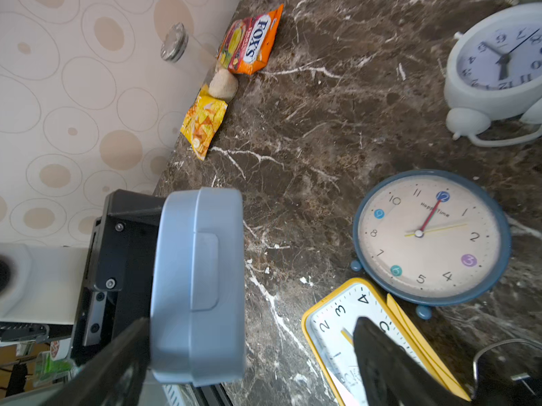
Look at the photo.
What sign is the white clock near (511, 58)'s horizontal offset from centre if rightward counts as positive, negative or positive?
Positive

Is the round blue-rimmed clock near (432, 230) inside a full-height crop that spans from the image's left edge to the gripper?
No

